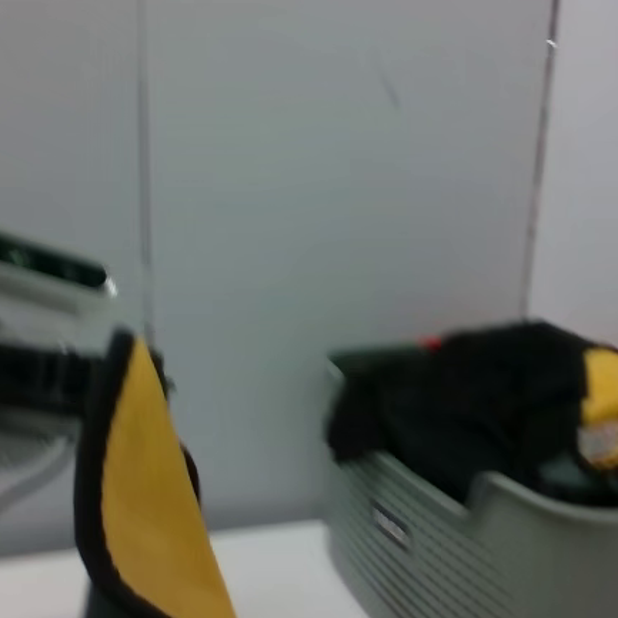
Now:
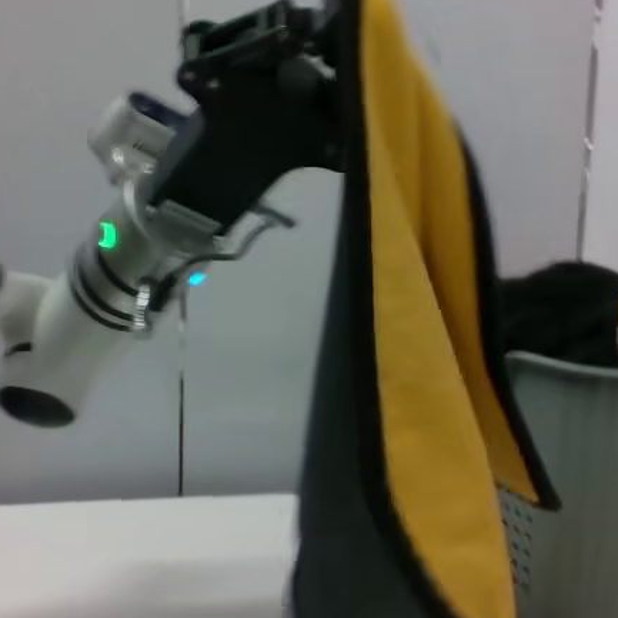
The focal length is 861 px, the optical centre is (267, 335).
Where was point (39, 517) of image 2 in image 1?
[20, 580]
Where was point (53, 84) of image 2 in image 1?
[14, 151]
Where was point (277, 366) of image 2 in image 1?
[243, 409]
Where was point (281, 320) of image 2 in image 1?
[247, 366]
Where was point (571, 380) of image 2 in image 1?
[544, 514]
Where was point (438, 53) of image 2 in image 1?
[397, 104]
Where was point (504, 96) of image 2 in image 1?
[459, 143]
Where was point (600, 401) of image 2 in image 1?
[570, 536]
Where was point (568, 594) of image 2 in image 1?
out of view
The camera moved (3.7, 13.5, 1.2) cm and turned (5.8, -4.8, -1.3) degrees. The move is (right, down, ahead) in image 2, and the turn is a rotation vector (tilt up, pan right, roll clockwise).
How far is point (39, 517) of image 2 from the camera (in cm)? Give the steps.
Match in image 1: (20, 580)
Lens distortion: small
Corrected for the turn = (20, 580) rotated by (-5.8, 4.8, 1.3) degrees = (83, 666)
Disparity in y = 666 - 517 = 149 px
Pixels from centre = 666 - 335 = 331 px
Depth = (focal length * move down - pixels from centre * move ahead) / disparity = (861 * 13.5 - 331 * 1.2) / 149 = (11623.5 - 397.2) / 149 = 11226.3 / 149 = 75.3 cm
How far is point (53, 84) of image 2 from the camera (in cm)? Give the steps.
Match in image 1: (14, 151)
Lens distortion: small
Corrected for the turn = (14, 151) rotated by (-5.8, 4.8, 1.3) degrees = (97, 239)
Disparity in y = 239 - 84 = 155 px
Pixels from centre = 239 - 335 = -96 px
Depth = (focal length * move down - pixels from centre * move ahead) / disparity = (861 * 13.5 - (-96) * 1.2) / 155 = (11623.5 - (-115.2)) / 155 = 11738.7 / 155 = 75.7 cm
